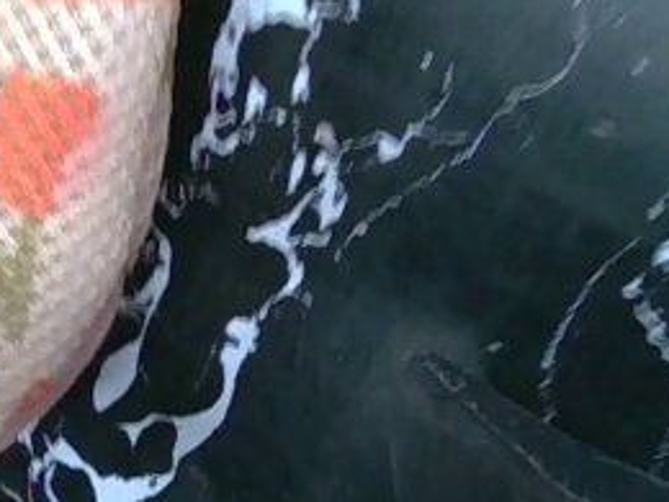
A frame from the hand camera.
Which is further off, the surface at (505,155) or the surface at (487,480)? Tell me briefly. The surface at (505,155) is the farther one.
Range to the surface at (183,217) (inches)? Roughly is fine. Tell me briefly. It's about 8 inches away.
depth of the surface at (405,65)
Report lengths in inches. Roughly is fine. Tell me briefly. I'd estimate 7 inches.
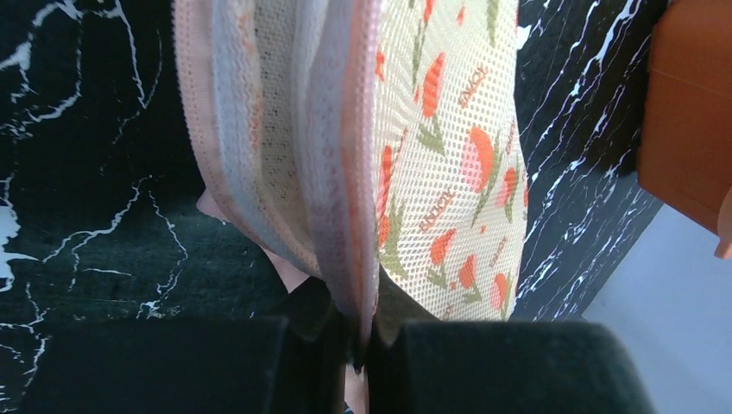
Which is further off, the surface at (200,210) or the surface at (594,320)? Tell me briefly. The surface at (594,320) is the farther one.
Range to the surface at (701,304) (inches)? Roughly is fine. Tell me briefly. It's about 21 inches away.
depth of the surface at (270,82)
Report lengths in inches. Roughly is fine. Tell me briefly. I'd estimate 4 inches.
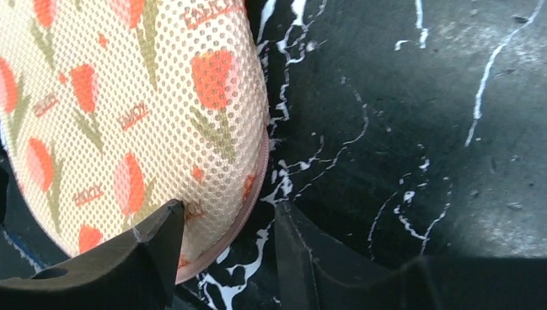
Which is further off, the surface at (384,215) or the surface at (44,309)? Tell me briefly. The surface at (384,215) is the farther one.
Range to the surface at (49,205) (inches)? Roughly is fine. Tell me briefly. It's about 7 inches away.
depth of the surface at (146,268)
Report lengths in inches. Roughly is fine. Tell me briefly. I'd estimate 3 inches.
